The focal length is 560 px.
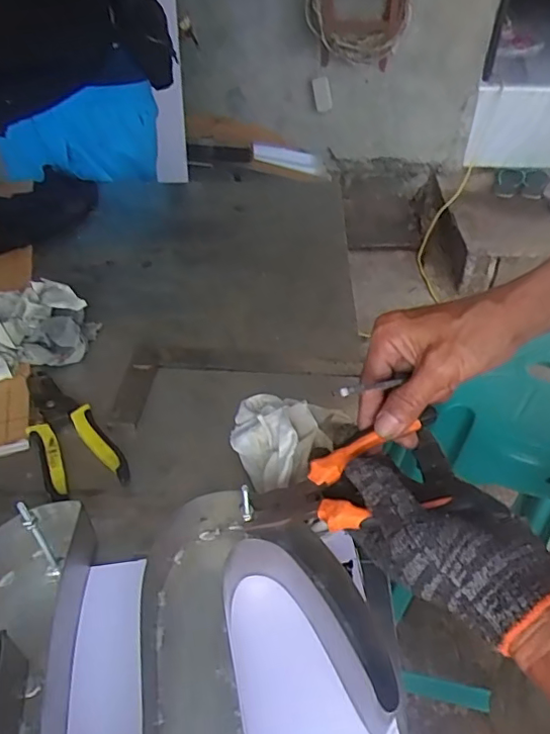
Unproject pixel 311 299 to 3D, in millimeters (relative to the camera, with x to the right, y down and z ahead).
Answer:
(44, -81, 680)

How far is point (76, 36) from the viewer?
0.911m

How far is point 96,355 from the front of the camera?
0.610 metres

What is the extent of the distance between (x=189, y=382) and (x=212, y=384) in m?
0.024

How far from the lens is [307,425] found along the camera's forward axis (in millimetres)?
477

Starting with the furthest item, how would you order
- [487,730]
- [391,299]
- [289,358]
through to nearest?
1. [391,299]
2. [487,730]
3. [289,358]

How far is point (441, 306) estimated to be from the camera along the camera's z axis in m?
0.382

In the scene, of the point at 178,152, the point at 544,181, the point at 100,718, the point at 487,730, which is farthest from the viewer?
the point at 544,181

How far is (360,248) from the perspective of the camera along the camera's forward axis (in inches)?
86.32

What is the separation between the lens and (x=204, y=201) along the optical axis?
2.807ft

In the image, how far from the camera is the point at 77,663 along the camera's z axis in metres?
0.366

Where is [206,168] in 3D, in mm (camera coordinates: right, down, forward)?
(-238, -693, 1968)

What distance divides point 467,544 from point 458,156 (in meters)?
2.260

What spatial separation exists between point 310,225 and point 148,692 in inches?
24.57

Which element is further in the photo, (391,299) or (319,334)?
(391,299)

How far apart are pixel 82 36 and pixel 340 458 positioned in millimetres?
868

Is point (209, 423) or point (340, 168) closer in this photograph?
point (209, 423)

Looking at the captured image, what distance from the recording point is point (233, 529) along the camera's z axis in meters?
0.438

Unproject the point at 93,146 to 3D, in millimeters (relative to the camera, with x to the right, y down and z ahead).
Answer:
(-284, -345, 882)

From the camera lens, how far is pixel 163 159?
121.6cm

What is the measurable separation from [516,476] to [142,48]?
33.06 inches

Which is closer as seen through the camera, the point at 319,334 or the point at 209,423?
the point at 209,423

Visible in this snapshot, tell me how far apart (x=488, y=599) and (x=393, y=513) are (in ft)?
0.223
